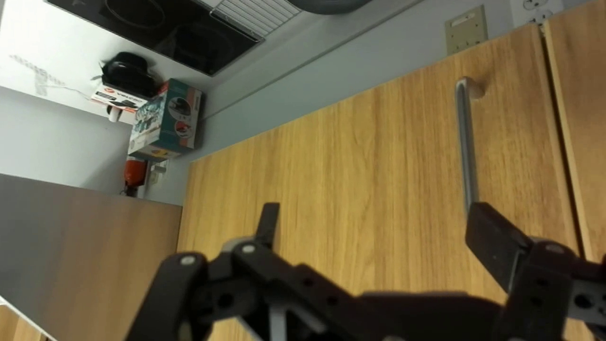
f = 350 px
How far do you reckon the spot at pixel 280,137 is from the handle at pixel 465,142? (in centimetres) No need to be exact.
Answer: 20 cm.
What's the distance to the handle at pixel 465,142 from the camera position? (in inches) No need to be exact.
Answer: 8 in.
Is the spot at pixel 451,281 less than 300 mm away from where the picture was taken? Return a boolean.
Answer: True
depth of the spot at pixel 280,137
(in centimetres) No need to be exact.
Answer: 37 cm.
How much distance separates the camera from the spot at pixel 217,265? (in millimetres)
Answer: 114 mm.
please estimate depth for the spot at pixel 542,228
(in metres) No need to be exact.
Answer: 0.18 m.
